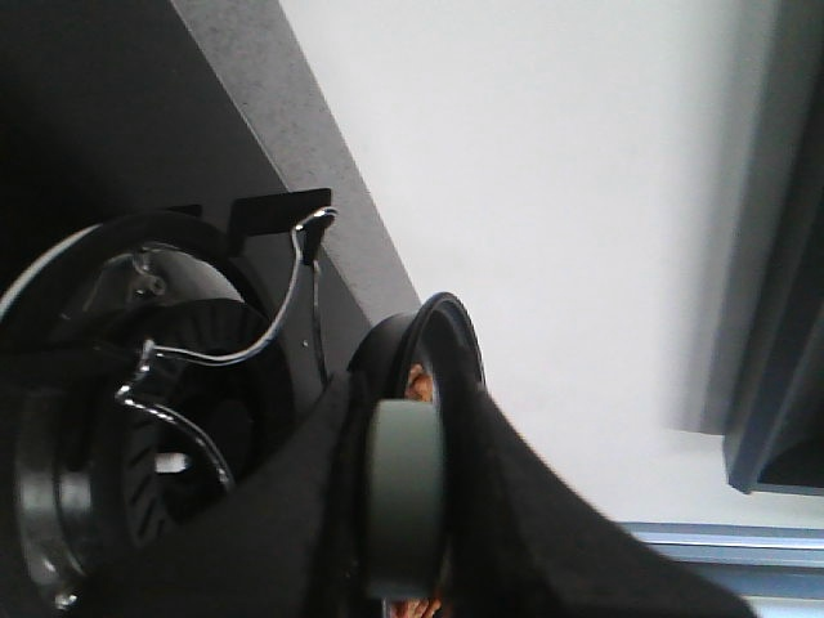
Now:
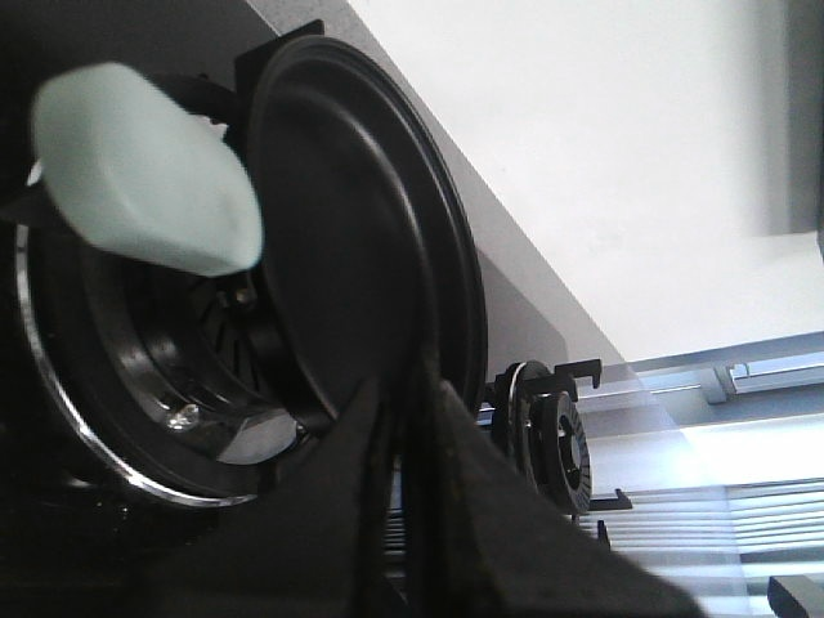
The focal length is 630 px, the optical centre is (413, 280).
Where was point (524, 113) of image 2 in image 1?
[484, 270]
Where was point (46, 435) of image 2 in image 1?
out of view
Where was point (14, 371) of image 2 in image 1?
out of view
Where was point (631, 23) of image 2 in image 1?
[600, 221]
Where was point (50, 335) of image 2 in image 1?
out of view
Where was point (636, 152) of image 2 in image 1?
[577, 329]
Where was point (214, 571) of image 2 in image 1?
on the gripper
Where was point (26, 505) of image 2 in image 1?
out of view
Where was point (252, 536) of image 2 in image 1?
on the gripper
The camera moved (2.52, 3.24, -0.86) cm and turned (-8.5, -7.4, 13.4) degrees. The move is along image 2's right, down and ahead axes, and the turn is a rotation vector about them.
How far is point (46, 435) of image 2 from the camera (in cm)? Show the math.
Same point in image 1: out of view, so can't triangulate
Depth by eye ≈ 19.7 cm
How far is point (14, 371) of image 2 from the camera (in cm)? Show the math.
Same point in image 1: out of view, so can't triangulate
Depth by eye ≈ 19.2 cm
